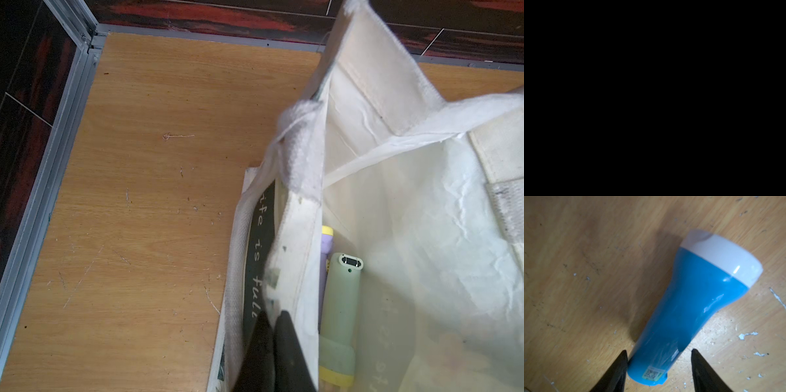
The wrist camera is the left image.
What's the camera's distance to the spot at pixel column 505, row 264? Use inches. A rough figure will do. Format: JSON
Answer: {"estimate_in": 6}
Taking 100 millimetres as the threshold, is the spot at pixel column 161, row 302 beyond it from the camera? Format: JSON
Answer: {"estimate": true}
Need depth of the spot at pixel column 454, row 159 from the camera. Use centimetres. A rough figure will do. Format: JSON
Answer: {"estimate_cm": 15}
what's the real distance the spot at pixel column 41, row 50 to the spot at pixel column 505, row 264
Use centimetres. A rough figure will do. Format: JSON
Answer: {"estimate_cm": 65}
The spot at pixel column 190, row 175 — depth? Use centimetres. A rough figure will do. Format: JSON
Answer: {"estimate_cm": 35}
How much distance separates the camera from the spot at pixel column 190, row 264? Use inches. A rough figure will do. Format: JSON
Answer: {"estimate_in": 12}
